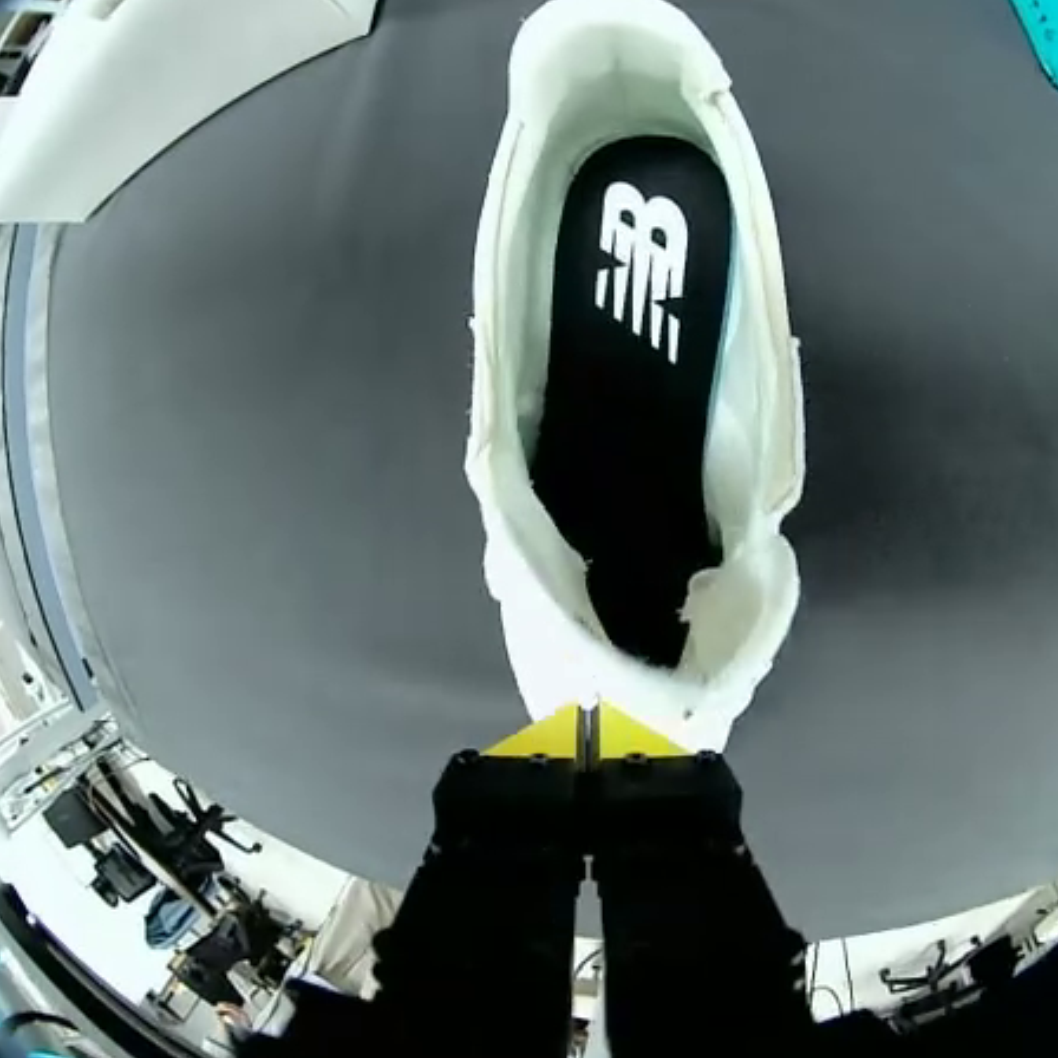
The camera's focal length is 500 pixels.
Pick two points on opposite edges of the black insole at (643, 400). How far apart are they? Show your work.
True span ~ 5.6 cm
Opposite edges: (546, 397), (709, 403)
Span in the image = sqrt((709 - 546)**2 + (403 - 397)**2) = 163 px
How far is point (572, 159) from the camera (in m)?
0.132
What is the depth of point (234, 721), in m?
0.325
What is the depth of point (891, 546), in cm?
19.6
